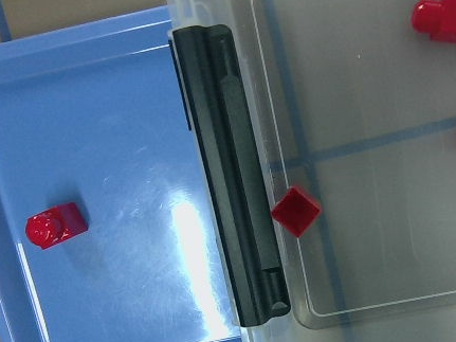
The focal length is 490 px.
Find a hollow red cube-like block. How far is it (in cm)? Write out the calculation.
Position in the image: (60, 222)
Endpoints: (48, 210), (62, 241)
Span in pixels = √((62 - 48)² + (241 - 210)²) = 34 px
True span ≈ 2.9 cm
Distance from the camera = focal length × true span / span in pixels = 490 × 2.9 / 34 = 41.8 cm
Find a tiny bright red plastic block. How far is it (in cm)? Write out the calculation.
Position in the image: (297, 209)
Endpoints: (283, 227), (309, 195)
Span in pixels = √((309 - 283)² + (227 - 195)²) = 41 px
True span ≈ 3.4 cm
Distance from the camera = focal length × true span / span in pixels = 490 × 3.4 / 41 = 40.6 cm
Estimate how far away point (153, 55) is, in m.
0.44
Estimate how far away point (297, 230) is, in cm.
40.5
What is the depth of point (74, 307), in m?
0.48
